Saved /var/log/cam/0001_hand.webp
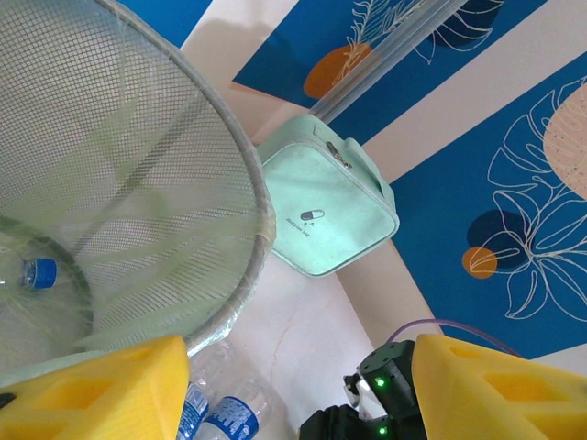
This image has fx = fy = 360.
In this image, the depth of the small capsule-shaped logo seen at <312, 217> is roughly 60.3 cm.
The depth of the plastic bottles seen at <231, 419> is 39.3 cm.
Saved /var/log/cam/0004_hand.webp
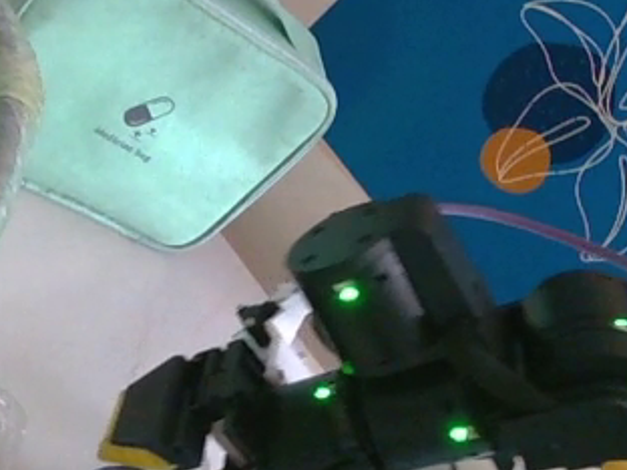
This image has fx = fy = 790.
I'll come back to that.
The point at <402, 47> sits 76.4 cm from the camera.
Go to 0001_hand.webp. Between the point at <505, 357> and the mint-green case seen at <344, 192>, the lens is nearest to the point at <505, 357>.
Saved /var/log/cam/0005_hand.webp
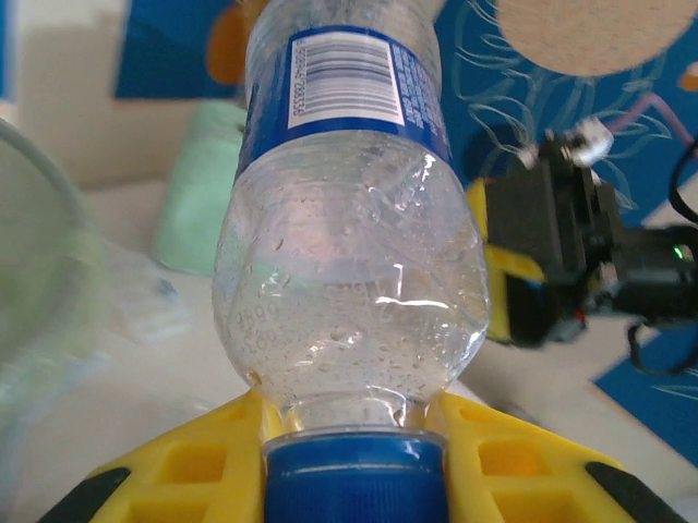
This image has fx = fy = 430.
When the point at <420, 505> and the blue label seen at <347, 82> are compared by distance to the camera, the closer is the point at <420, 505>.
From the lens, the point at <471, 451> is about 6.8 cm away.
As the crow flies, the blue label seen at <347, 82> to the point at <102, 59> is 59.8 cm.
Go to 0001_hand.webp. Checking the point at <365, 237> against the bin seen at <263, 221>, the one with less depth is the bin seen at <263, 221>.
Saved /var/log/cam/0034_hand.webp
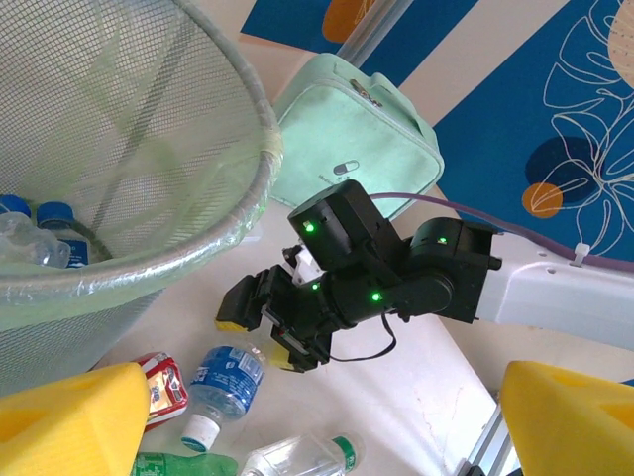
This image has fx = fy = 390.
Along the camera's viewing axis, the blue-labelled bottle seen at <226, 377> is 36.8 cm out.
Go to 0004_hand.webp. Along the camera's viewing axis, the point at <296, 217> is 84.0 cm out.
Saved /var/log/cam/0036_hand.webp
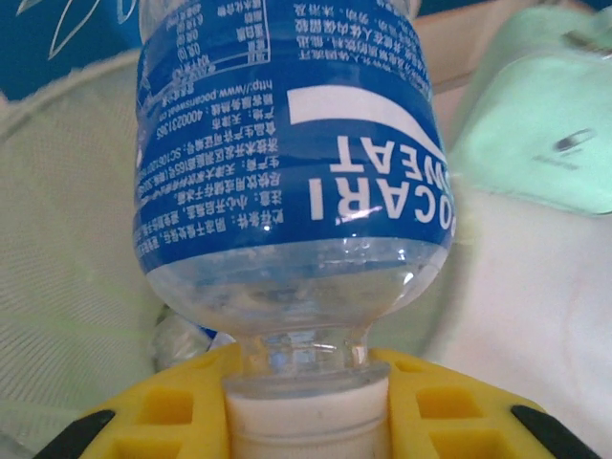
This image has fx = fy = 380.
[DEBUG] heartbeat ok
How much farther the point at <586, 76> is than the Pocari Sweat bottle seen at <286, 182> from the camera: 31.8 cm.
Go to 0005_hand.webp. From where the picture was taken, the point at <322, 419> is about 6.8 cm away.
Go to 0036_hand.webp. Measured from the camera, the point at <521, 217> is 54.0 cm away.
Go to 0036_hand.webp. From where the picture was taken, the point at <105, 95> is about 24.4 cm away.
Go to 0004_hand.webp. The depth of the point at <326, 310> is 34.6 cm.
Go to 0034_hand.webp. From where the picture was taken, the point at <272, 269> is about 40.7 cm away.
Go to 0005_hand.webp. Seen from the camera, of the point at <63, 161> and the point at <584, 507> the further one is the point at <63, 161>.
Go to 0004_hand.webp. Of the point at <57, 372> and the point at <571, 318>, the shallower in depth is the point at <571, 318>.
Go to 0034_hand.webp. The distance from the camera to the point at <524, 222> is 67.7 cm.
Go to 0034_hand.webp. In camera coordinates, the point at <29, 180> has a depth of 37.0 cm.
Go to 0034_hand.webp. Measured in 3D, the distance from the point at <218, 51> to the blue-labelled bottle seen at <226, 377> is 28.0 cm.
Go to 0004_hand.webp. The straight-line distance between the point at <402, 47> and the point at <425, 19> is 3.3 cm.
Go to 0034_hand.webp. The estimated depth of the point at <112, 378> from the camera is 8.2 cm.
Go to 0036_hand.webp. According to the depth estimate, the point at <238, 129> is 6.3 cm from the camera.
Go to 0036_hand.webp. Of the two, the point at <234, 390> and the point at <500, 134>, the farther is the point at <500, 134>.
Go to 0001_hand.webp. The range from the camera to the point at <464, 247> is 69.9 cm.
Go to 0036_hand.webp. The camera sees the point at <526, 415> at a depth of 6.0 cm.
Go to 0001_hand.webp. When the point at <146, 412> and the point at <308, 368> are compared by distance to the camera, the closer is the point at <146, 412>.
